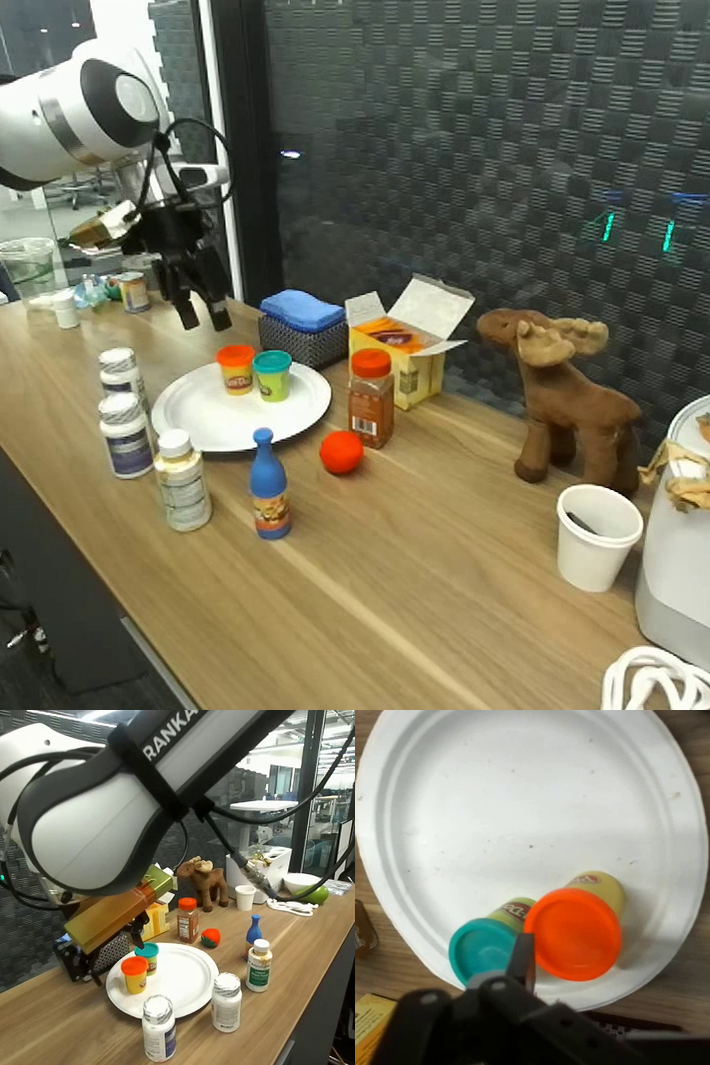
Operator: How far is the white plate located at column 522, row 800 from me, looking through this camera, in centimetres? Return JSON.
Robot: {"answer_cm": 23.8}
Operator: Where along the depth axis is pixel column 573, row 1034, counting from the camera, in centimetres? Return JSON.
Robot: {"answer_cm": 8.7}
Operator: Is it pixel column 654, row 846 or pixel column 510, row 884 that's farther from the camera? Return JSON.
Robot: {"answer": "pixel column 510, row 884"}
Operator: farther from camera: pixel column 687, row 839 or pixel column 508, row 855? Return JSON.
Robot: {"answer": "pixel column 508, row 855"}
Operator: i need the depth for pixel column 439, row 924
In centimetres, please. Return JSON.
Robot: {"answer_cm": 28.9}
